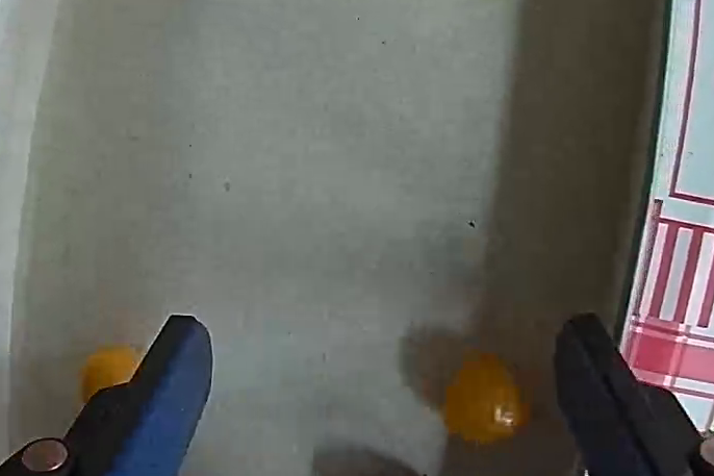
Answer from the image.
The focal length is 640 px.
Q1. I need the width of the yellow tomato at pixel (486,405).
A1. Roughly 2.0 centimetres.

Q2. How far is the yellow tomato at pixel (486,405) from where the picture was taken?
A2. Roughly 14.7 centimetres.

